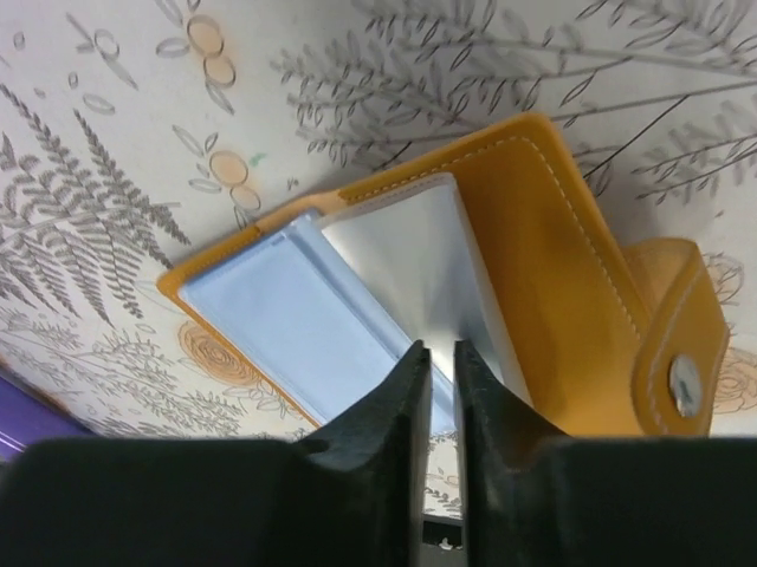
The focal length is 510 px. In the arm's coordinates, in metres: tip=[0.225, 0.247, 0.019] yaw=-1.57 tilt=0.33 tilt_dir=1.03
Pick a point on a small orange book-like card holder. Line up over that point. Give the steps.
Small orange book-like card holder: pixel (567, 272)
Where the gripper would land: (442, 352)
Error right in the image ~ 0.031 m
Error up in the image ~ 0.034 m
Image right, in the arm's axes = (cos(yaw), sin(yaw)) = (cos(-1.57), sin(-1.57)) = (0.001, -1.000)
Image up, in the arm's axes = (-sin(yaw), cos(yaw)) = (1.000, 0.001)
Move = error right * image right + error up * image up = 0.031 * (0.001, -1.000) + 0.034 * (1.000, 0.001) = (0.034, -0.031) m
Target = tip + move = (0.225, 0.247) + (0.034, -0.031) = (0.259, 0.216) m
Length of the move = sqrt(0.034**2 + (-0.031)**2) = 0.046 m
Already lined up (within 0.02 m)? 0.046 >= 0.02, so no
